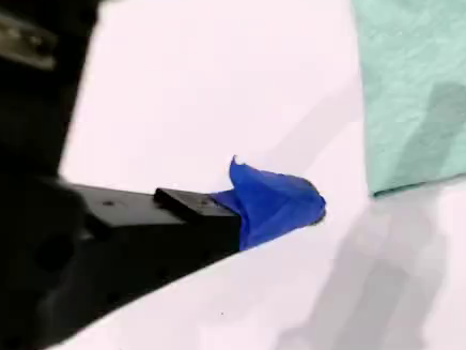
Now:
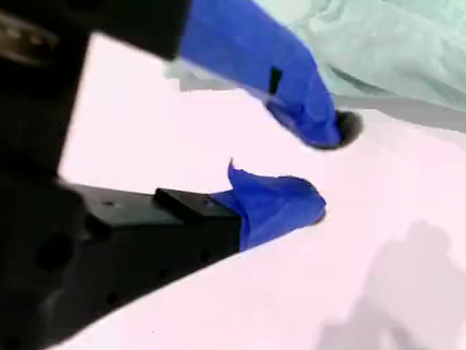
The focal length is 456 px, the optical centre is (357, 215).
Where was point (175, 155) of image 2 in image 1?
[317, 97]
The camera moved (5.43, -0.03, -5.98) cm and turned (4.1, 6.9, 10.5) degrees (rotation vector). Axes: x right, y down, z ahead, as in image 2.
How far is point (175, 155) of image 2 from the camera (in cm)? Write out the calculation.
In image 1: (317, 97)
Lens distortion: too large to triangulate
Depth by eye: about 27.9 cm
